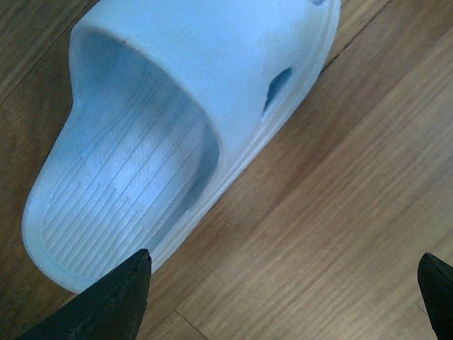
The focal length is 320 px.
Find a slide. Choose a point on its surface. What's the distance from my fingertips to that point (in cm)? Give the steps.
Where the fingertips would meet: at (284, 261), depth: about 10.0 cm
Slide: at (178, 112), depth: about 17.4 cm
Forward = object depth - fingertip depth = 17.4 - 10.0 = 7.4 cm
Right of the fingertips: about -5.1 cm
Down from the fingertips: about -6.4 cm
Distance = sqrt(forward^2 + right^2 + down^2) = sqrt(7.4^2 + (-5.1)^2 + (-6.4)^2) = 11.0 cm
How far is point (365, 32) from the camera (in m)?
0.180
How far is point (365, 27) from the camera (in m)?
0.181
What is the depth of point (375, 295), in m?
0.194
